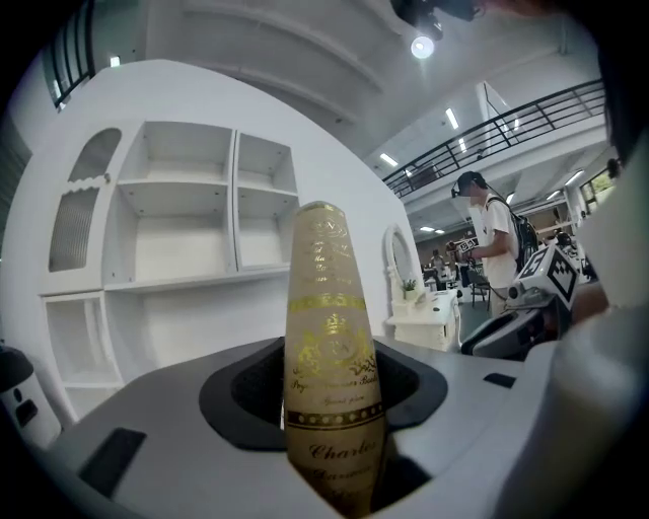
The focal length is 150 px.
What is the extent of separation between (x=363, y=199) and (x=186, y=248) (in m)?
1.440

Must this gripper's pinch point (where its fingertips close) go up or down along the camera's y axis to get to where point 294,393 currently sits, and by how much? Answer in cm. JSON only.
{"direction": "down", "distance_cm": 2.9}

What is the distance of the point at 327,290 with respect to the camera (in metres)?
0.097

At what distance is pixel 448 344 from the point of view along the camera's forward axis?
89.6 centimetres

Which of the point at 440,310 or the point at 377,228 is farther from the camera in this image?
the point at 377,228

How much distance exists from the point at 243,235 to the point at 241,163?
40.4 centimetres

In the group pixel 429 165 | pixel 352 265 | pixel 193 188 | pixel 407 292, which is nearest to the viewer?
pixel 352 265

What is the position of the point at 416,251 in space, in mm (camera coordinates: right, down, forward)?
(1323, -126, 2011)

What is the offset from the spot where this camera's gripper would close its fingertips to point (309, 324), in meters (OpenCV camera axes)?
(-0.017, -0.015, -0.023)

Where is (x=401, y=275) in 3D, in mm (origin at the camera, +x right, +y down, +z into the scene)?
(820, 157, 1534)

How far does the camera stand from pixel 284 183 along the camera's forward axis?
2.386 ft

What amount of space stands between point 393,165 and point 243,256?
5694mm

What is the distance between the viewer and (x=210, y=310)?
560mm

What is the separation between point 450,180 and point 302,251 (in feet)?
14.235

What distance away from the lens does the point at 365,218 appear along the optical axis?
4.457ft

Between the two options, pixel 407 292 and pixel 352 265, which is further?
pixel 407 292

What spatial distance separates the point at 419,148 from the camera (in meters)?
3.758

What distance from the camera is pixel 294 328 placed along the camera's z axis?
9.3 centimetres

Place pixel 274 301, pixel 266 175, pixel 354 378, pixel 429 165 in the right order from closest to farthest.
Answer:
pixel 354 378
pixel 274 301
pixel 266 175
pixel 429 165

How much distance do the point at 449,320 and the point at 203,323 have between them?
1532 millimetres

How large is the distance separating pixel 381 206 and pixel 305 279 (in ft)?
5.888

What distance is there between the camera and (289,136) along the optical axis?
1013 millimetres

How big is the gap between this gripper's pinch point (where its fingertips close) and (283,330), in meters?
0.731

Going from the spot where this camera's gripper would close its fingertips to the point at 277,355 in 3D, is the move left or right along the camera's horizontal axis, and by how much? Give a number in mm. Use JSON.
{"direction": "left", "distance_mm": 40}

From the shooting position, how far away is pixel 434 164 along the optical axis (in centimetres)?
314.3

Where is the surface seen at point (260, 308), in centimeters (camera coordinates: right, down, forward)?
(-31.3, 23.5, 69.5)
